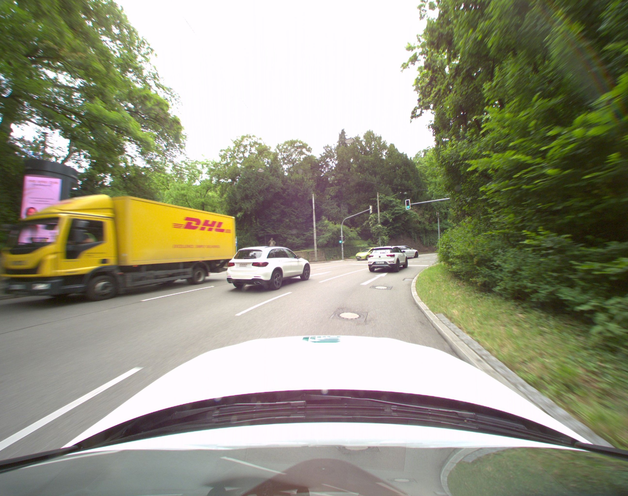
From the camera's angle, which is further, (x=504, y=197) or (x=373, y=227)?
(x=373, y=227)

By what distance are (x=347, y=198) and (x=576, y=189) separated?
37.8 meters

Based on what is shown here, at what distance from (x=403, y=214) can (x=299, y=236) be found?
16.3 meters

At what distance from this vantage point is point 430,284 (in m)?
7.99

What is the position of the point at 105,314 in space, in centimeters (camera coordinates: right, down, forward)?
(-491, 155, 543)

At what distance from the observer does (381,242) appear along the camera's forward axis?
3585 centimetres

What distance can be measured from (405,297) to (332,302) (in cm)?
237

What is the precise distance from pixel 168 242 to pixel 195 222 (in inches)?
61.9

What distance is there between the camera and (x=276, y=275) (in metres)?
8.92

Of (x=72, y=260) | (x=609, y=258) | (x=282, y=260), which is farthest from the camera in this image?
(x=282, y=260)

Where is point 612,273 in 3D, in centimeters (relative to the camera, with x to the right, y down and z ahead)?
(357, 32, 284)

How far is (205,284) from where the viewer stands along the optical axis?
34.2 ft

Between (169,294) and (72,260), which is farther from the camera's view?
(169,294)

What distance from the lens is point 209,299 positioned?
717cm

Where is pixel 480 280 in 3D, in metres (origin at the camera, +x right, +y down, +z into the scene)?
(3.87, 0.81, 5.60)

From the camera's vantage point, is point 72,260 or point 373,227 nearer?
point 72,260

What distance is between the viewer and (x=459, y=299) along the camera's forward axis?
5.57 metres

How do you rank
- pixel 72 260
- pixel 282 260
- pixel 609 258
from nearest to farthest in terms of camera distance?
pixel 609 258 < pixel 72 260 < pixel 282 260

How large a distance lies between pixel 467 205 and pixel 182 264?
11.6 metres

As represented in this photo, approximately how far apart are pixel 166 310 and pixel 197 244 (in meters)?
4.89

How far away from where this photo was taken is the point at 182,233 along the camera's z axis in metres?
9.47

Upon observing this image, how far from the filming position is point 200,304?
21.3ft

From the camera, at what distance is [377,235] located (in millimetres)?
37202
